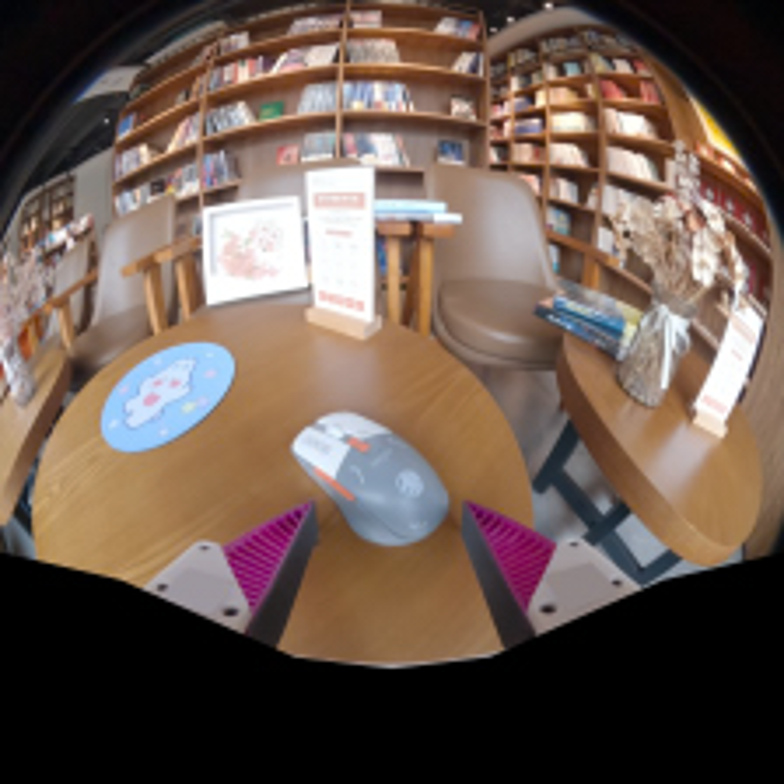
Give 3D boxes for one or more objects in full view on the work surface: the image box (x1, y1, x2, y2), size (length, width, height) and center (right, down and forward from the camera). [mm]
gray computer mouse: [290, 413, 448, 546]; [116, 59, 39]; [-18, 58, 207] mm

